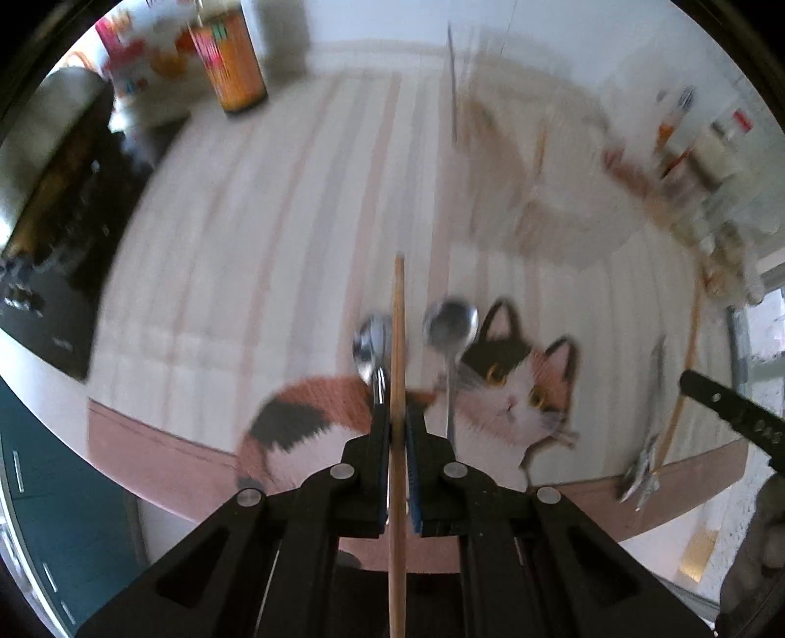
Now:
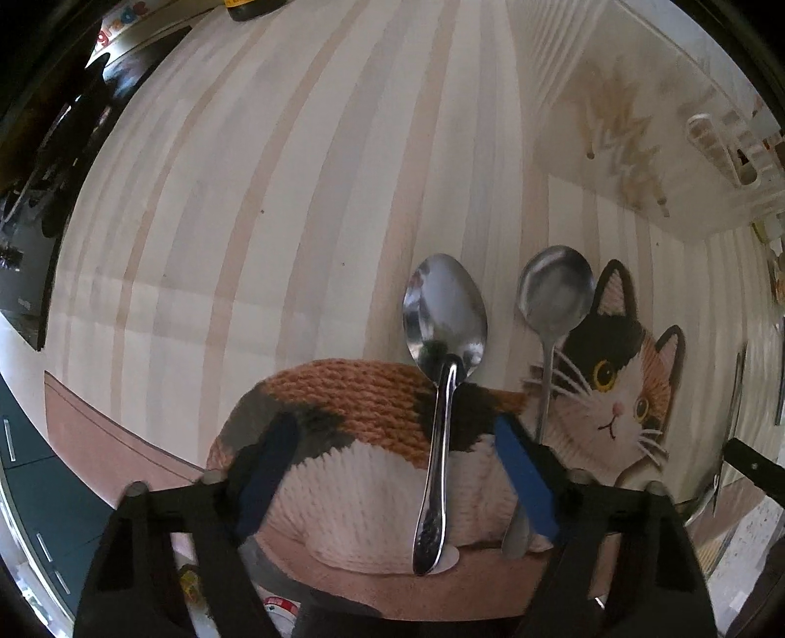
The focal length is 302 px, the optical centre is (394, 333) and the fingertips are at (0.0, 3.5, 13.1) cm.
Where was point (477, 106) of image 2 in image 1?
[403, 203]
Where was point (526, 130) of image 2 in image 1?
[438, 214]
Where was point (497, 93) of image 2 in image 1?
[418, 189]
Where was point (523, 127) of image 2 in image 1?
[435, 213]
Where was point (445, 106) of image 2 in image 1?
[380, 208]
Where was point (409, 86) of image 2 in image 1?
[357, 193]
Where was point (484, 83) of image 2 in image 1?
[409, 183]
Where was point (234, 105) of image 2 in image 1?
[241, 207]
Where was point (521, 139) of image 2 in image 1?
[433, 222]
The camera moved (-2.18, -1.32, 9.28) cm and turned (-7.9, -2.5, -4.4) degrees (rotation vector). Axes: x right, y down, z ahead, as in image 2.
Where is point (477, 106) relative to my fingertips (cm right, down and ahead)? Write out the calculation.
In image 1: (403, 203)
Lens distortion: too large to triangulate
Depth ≈ 13.7 cm
Right of the camera ≈ 5.0 cm
Down from the camera ≈ -13.6 cm
Offset = (right, down, depth) − fingertips = (5.0, -13.6, 13.7) − (0.0, 3.5, 13.1) = (5.0, -17.1, 0.6) cm
Between the fingers? no
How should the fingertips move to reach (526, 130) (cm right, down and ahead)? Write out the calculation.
In image 1: (438, 214)
Lens distortion: too large to triangulate
Depth ≈ 13.6 cm
Right of the camera ≈ 7.8 cm
Down from the camera ≈ -12.0 cm
Offset = (right, down, depth) − fingertips = (7.8, -12.0, 13.6) − (0.0, 3.5, 13.1) = (7.8, -15.5, 0.5) cm
Between the fingers? no
